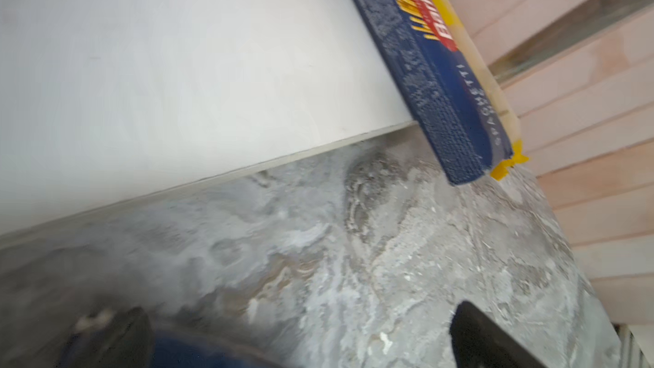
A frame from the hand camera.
[INFO] the Barilla box seen at 453,112 lateral offset from the jaws (cm; count right as positive): +11.4
[INFO] remaining stroke from the fingertips to the Barilla box seen at 453,112 (cm): 15.3
